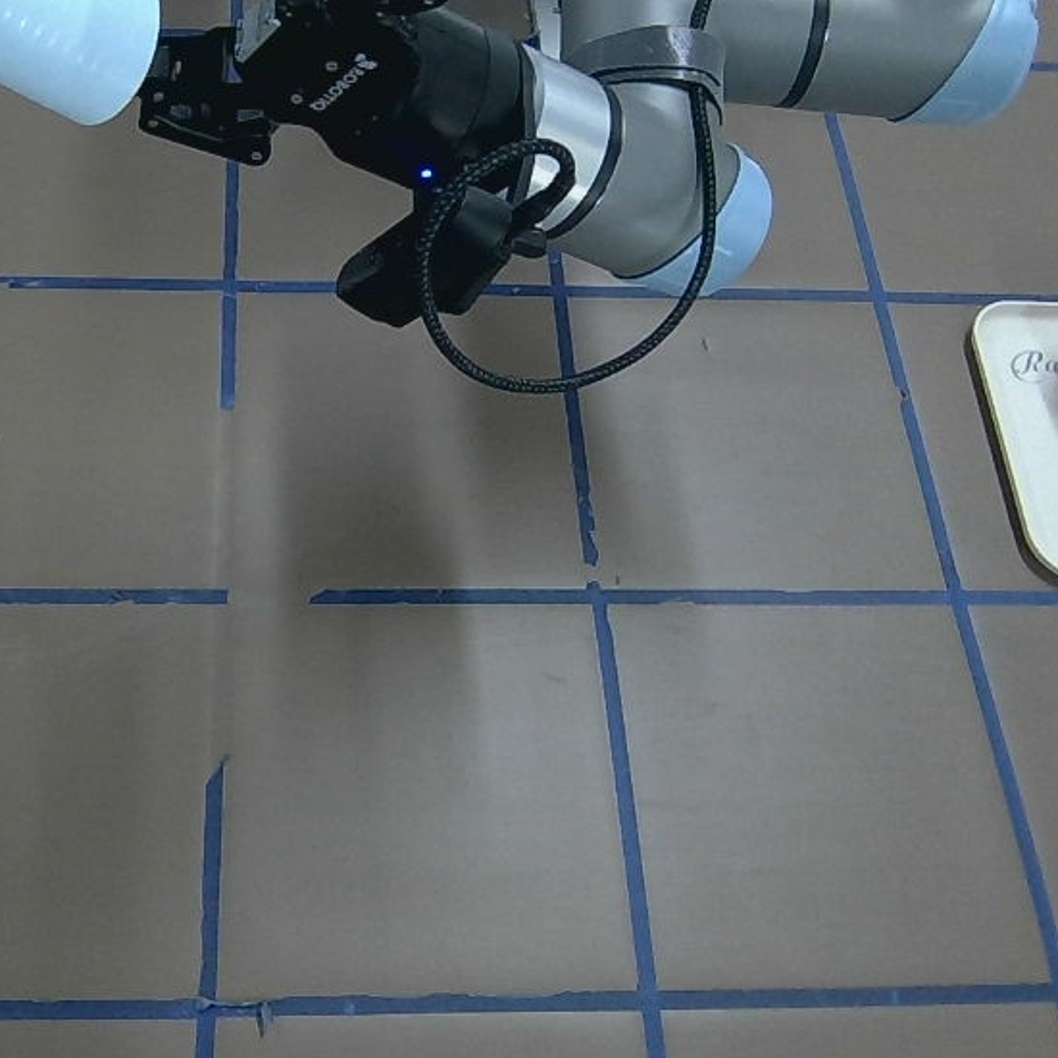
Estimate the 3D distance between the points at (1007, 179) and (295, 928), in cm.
78.3
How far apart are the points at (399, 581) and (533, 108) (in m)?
0.397
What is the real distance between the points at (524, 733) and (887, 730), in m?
0.227
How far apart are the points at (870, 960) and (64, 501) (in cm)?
55.8
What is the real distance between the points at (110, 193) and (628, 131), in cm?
52.0
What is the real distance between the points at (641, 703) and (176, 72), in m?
0.498
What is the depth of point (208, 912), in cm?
75.9
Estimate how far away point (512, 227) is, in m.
0.502
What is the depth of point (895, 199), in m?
1.036
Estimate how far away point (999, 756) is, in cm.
82.0
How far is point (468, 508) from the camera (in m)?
0.890
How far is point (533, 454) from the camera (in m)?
0.911
